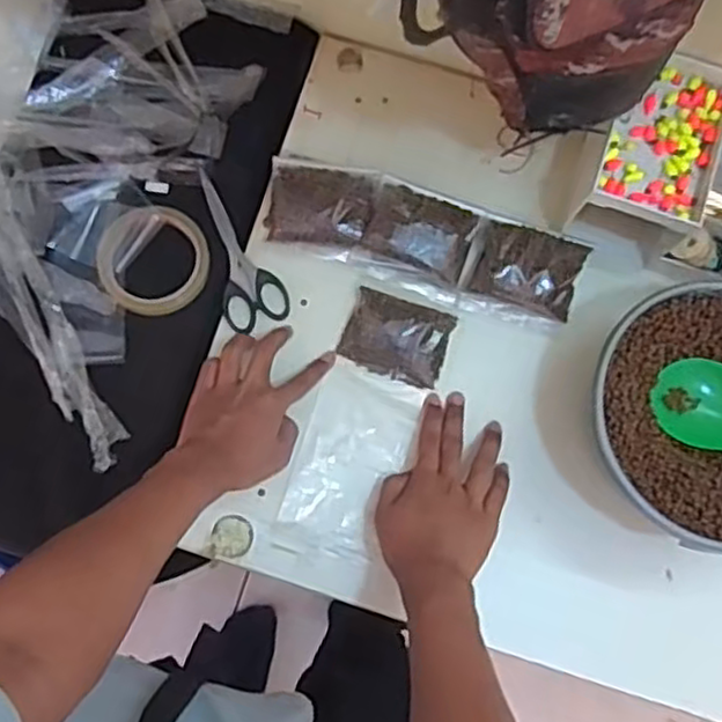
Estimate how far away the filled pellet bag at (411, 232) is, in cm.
70.3
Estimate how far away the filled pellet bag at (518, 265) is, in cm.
70.0
